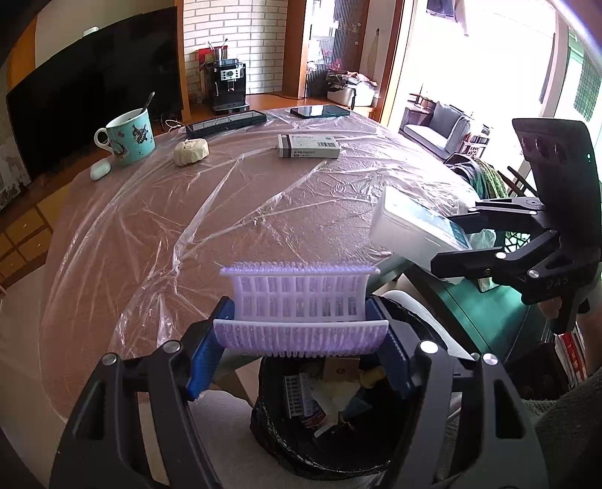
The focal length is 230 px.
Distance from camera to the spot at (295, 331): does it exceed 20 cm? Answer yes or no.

No.

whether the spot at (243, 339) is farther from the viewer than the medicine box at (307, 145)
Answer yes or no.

No.

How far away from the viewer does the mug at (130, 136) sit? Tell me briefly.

The distance between the lens and the mug at (130, 136) is 27.4 cm.

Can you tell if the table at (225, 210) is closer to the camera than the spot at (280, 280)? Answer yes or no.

No.

